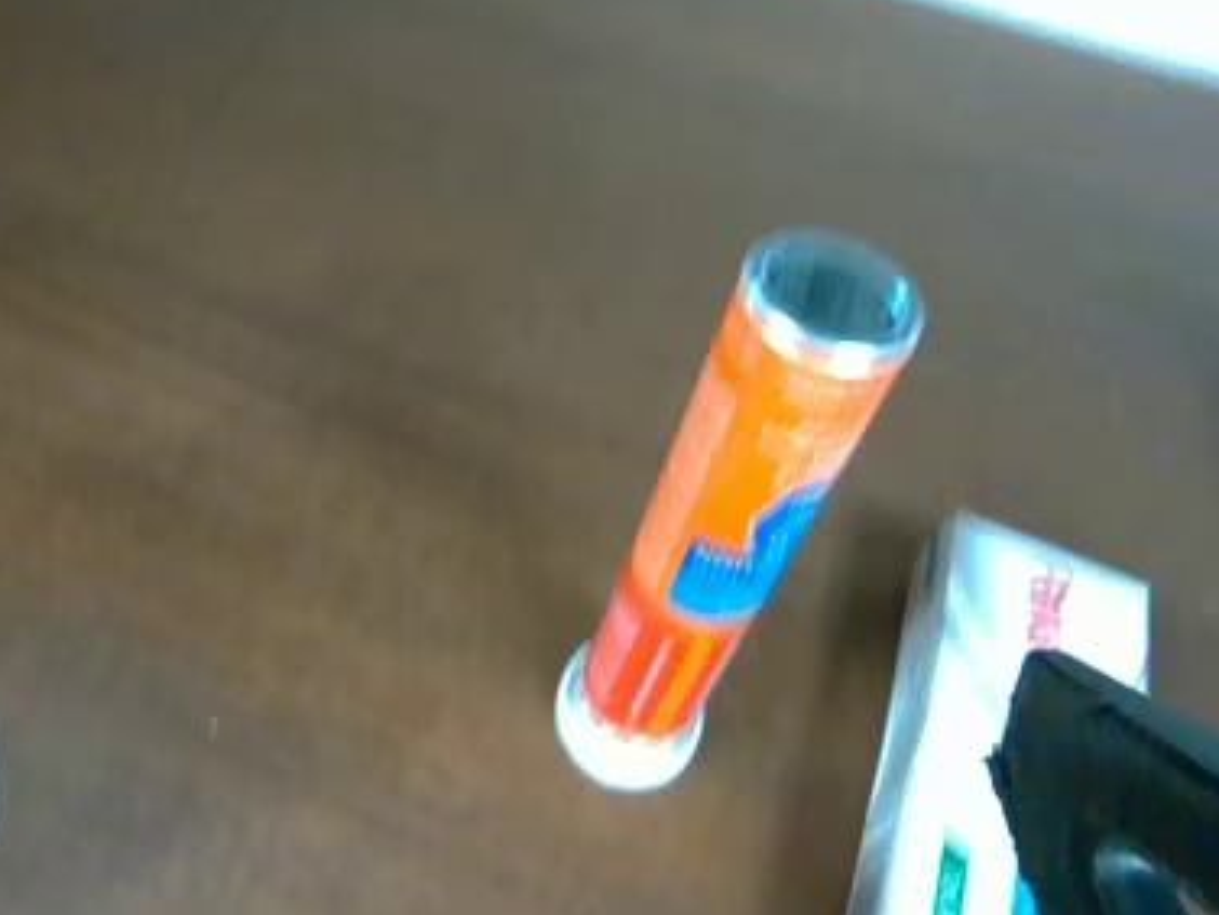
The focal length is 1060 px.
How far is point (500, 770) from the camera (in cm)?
24.1
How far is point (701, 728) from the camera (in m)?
0.254
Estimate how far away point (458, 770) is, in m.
0.239
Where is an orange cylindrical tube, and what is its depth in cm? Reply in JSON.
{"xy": [815, 342], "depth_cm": 15.1}
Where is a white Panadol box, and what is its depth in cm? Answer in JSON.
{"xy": [1009, 598], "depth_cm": 25.9}
